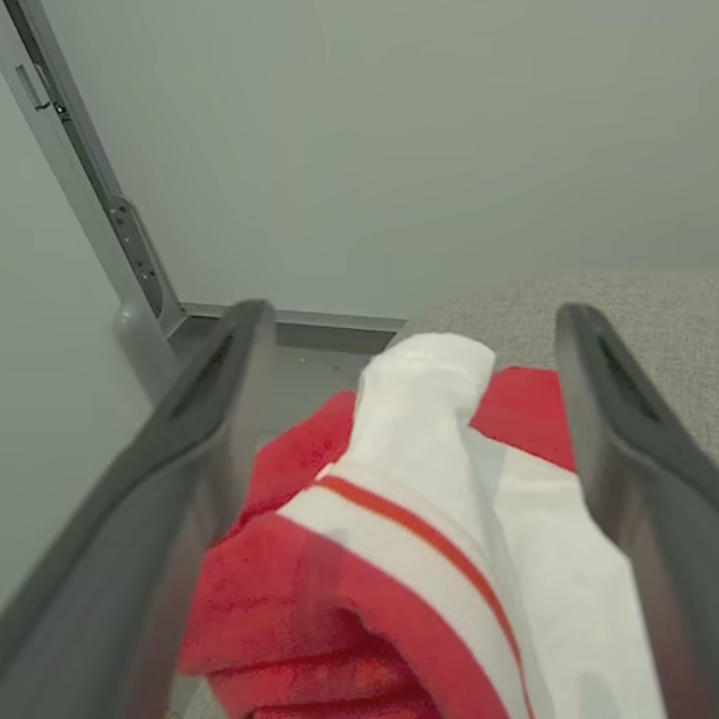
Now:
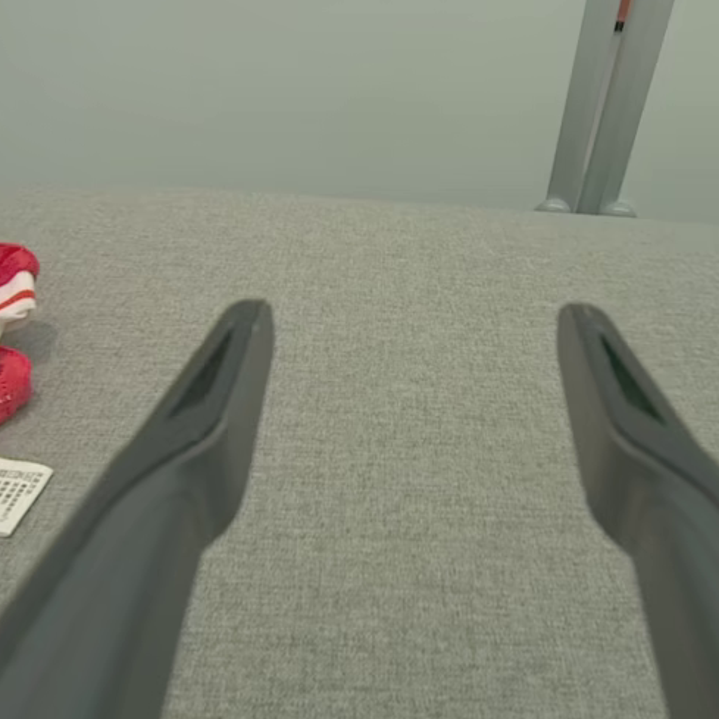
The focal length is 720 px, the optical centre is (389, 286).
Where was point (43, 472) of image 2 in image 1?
out of view
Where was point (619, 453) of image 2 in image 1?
on the gripper
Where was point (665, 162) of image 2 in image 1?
out of view
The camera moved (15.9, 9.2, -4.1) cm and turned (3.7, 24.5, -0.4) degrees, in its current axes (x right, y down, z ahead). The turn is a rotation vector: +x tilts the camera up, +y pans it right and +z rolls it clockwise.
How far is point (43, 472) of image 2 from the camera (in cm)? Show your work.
In image 1: out of view, so can't triangulate
Estimated depth ≈ 22.5 cm
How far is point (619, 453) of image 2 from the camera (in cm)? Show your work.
In image 1: it moves with the camera, so can't triangulate
Estimated depth ≈ 8.0 cm
